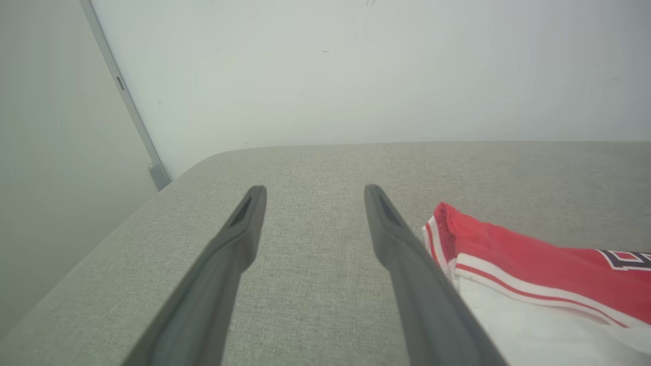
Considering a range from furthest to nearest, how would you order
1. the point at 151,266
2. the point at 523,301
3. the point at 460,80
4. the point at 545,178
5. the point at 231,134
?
the point at 231,134, the point at 460,80, the point at 545,178, the point at 151,266, the point at 523,301

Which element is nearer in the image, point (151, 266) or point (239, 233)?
point (239, 233)

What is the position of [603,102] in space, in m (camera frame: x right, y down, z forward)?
(0.655, -0.173, 0.550)

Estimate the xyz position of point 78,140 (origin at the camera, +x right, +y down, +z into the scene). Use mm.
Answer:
(-640, -92, 615)

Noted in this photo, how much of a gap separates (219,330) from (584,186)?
0.42 metres

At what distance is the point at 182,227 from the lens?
327 millimetres

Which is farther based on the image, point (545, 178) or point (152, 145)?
point (152, 145)

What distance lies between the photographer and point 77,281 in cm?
27.9

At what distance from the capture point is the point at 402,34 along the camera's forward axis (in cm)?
55.3

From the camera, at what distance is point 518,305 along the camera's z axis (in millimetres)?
194

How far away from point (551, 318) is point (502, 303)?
0.03m

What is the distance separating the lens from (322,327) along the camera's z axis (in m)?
0.20

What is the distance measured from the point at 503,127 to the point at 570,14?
0.26 metres

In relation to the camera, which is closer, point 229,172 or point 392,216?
point 392,216

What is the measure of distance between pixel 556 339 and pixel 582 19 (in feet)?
2.14

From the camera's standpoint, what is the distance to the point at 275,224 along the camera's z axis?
11.95 inches

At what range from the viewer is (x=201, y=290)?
6.4cm

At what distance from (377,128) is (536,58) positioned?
1.253ft

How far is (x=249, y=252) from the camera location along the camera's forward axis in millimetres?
86

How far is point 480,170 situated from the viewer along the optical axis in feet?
1.16

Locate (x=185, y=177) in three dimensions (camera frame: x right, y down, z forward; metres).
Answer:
(-0.270, 0.004, 0.476)

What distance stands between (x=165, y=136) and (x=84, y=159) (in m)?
0.23

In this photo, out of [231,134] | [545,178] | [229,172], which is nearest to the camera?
[545,178]
